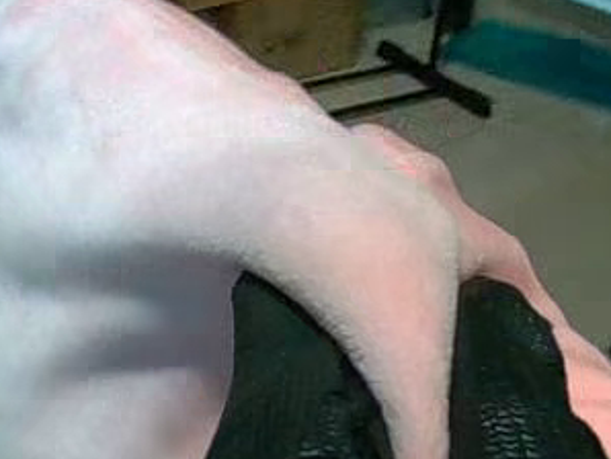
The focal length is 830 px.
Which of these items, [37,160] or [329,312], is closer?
[329,312]

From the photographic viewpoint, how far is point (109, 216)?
4.03 inches

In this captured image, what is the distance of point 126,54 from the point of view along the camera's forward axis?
13.0 cm

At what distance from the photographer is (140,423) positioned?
0.114m

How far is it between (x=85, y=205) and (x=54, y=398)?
3.1cm

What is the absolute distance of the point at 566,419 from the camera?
6.5cm

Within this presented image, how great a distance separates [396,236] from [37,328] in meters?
0.068

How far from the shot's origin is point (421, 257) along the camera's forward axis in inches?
2.97

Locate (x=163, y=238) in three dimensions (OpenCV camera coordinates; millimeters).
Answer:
(-16, 1, 94)

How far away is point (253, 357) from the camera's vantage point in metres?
0.069

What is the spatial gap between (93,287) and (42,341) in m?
0.017

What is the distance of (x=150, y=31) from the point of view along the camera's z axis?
137 mm

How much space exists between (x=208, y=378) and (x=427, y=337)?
0.046m

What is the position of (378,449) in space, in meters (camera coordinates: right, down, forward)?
(0.005, 0.016, 0.062)

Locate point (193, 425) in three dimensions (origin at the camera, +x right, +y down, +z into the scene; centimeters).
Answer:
(-1.5, 2.6, 11.1)

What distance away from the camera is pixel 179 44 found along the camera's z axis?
0.437ft

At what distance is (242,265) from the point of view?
84mm
